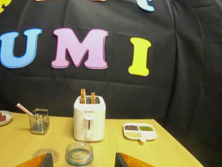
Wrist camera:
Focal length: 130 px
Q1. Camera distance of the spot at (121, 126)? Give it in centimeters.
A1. 59.4 cm

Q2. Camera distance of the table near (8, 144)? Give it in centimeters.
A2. 31.7 cm

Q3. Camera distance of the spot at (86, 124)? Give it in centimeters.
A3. 43.1 cm

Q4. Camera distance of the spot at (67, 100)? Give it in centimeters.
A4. 75.5 cm

